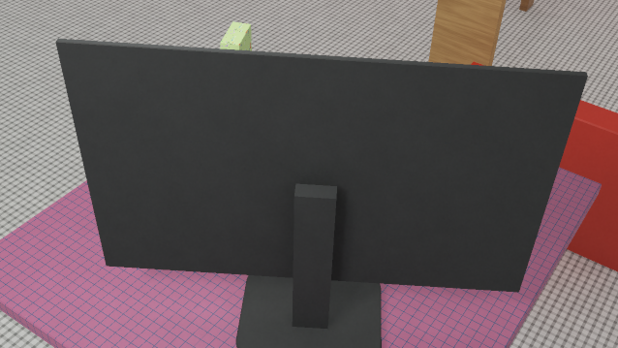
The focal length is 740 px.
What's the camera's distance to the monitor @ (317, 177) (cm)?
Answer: about 96.9 centimeters
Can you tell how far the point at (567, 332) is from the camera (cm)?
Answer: about 210.3 centimeters
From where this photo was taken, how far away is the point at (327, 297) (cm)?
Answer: about 108.2 centimeters
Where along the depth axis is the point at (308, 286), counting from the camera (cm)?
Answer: about 107.0 centimeters
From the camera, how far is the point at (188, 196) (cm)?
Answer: about 100.6 centimeters
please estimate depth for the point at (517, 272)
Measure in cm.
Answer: about 106.1 centimeters
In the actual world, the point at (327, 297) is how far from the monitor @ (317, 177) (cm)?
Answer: about 21.0 centimeters
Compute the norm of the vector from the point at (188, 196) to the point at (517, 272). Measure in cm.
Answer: about 48.4 centimeters
